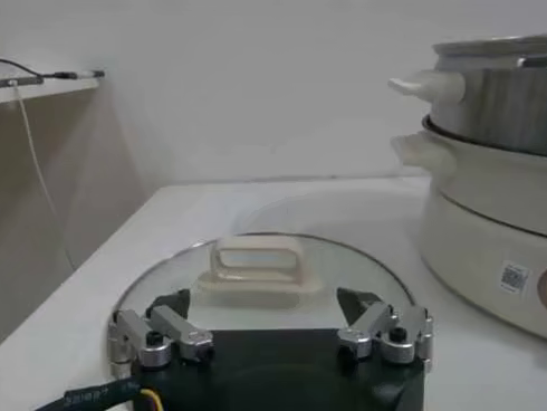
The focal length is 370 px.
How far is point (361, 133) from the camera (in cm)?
65.0
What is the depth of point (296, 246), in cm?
33.1
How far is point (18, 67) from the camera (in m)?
0.582
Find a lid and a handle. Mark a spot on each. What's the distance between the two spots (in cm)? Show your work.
Lid: at (262, 280), depth ≈ 34.0 cm
Handle: at (437, 86), depth ≈ 29.8 cm
Difference in the image plane ≈ 21.8 cm
Depth difference = 34.0 - 29.8 = 4.2 cm
Total distance = √(difference in the image plane² + depth difference²) = √(21.8² + 4.2²) = 22.2 cm
